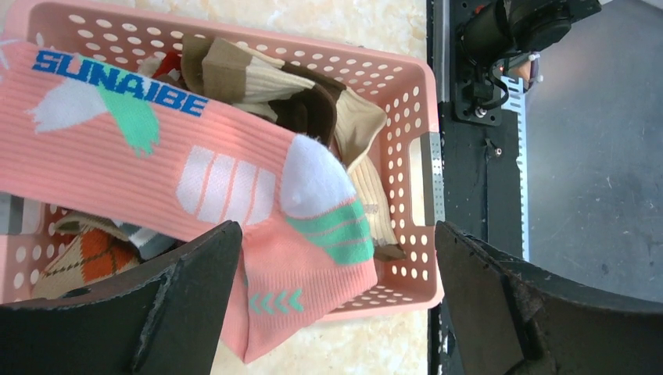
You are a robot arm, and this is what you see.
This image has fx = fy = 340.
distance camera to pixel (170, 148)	18.9 cm
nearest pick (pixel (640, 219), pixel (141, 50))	pixel (141, 50)
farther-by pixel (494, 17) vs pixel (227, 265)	22.3 cm
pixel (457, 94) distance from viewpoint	39.7 cm
